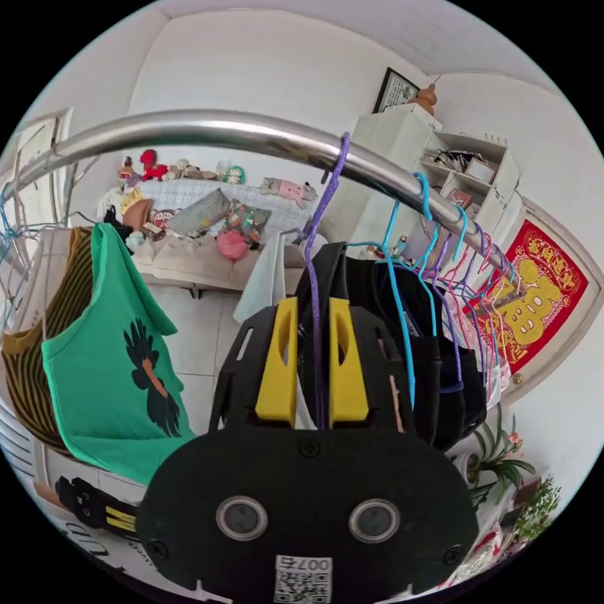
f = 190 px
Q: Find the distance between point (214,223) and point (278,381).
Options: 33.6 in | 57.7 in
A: 57.7 in
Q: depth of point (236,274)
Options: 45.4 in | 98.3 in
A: 45.4 in
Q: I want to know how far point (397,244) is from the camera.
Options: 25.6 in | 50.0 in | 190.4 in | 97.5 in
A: 50.0 in
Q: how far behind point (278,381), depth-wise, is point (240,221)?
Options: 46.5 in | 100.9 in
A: 46.5 in
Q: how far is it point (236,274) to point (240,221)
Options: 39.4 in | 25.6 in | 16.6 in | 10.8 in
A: 16.6 in
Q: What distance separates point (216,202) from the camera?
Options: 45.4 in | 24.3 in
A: 45.4 in
